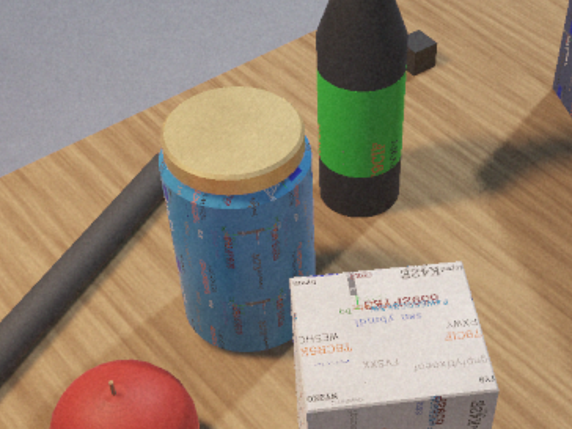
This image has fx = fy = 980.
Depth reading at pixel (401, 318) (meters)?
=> 0.382
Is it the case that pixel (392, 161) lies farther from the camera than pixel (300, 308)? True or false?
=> True
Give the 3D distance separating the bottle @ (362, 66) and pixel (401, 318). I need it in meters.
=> 0.274
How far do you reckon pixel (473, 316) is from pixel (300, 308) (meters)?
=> 0.068
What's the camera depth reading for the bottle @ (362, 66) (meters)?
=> 0.620
